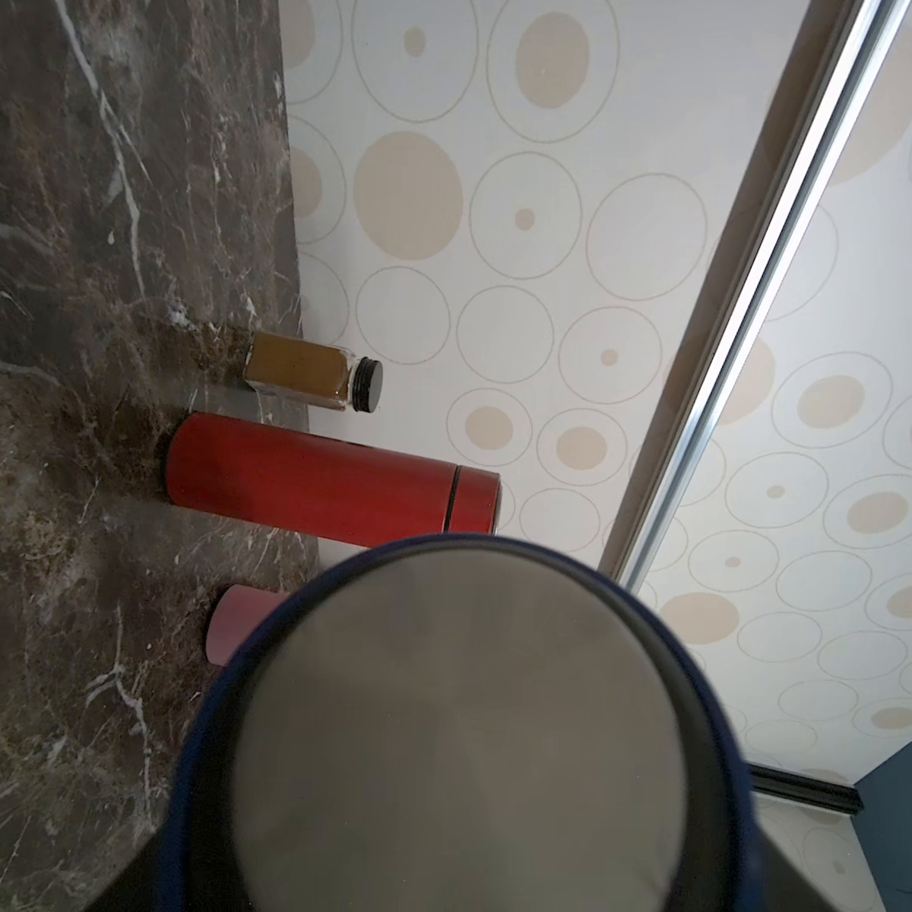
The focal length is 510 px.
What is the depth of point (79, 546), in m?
0.277
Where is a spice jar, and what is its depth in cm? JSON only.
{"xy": [320, 375], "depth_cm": 41.4}
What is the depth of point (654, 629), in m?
0.085
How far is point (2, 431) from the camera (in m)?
0.223
